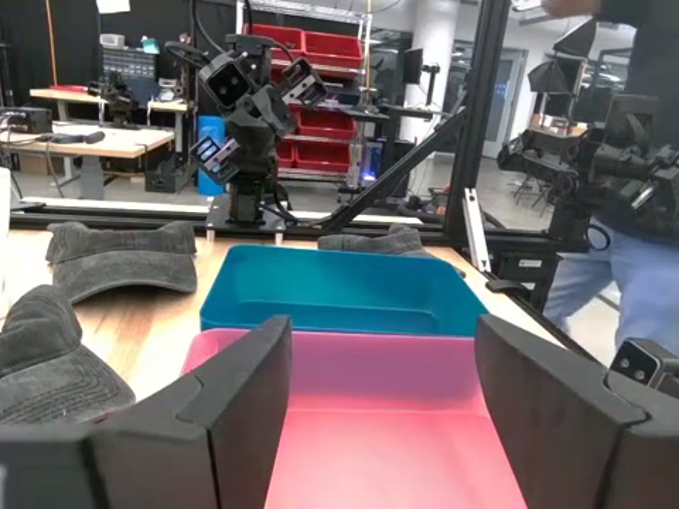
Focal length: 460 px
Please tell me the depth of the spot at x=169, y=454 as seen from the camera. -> 1.9 inches or so.
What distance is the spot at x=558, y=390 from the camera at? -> Maybe 2.8 inches.
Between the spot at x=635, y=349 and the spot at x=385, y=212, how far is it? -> Estimated: 25.8 inches.
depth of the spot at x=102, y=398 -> I'd estimate 12.6 inches.
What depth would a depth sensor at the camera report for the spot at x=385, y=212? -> Close to 40.7 inches.
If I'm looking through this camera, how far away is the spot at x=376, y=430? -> Close to 14.4 inches.
